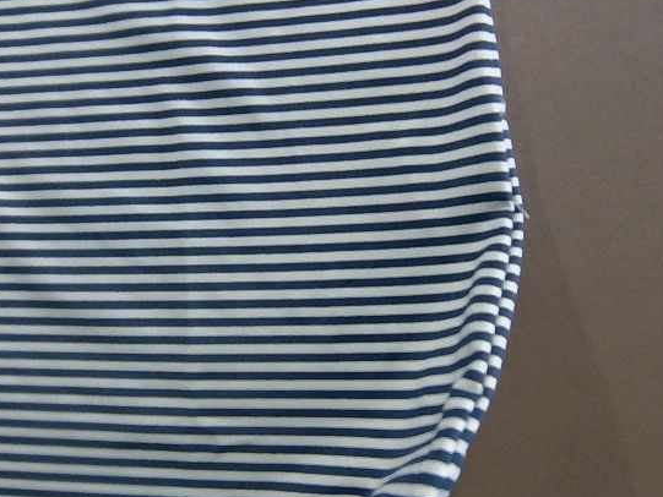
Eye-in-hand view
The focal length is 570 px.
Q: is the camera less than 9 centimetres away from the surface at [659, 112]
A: no
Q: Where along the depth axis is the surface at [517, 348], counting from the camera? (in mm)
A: 189 millimetres
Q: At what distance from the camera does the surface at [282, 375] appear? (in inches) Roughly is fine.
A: 8 inches
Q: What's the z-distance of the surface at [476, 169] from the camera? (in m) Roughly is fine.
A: 0.19 metres
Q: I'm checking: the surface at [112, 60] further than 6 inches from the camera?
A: yes
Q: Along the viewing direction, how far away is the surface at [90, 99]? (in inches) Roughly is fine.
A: 9 inches
